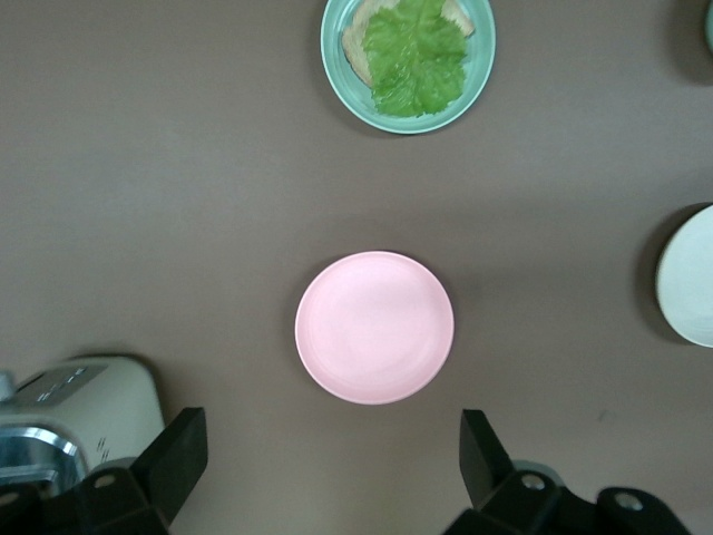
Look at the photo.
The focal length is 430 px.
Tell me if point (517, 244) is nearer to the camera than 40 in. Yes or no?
Yes

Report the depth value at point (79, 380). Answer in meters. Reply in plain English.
In camera coordinates, point (79, 380) has a depth of 0.466 m.

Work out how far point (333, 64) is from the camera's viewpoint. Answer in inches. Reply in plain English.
Point (333, 64) lies at roughly 19.4 in from the camera.

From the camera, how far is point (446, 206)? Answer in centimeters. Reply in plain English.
In this image, the depth of point (446, 206) is roughly 54.4 cm.

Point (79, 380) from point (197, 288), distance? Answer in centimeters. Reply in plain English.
The real-world distance between point (79, 380) and point (197, 288) is approximately 16.0 cm.

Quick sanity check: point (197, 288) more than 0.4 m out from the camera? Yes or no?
Yes

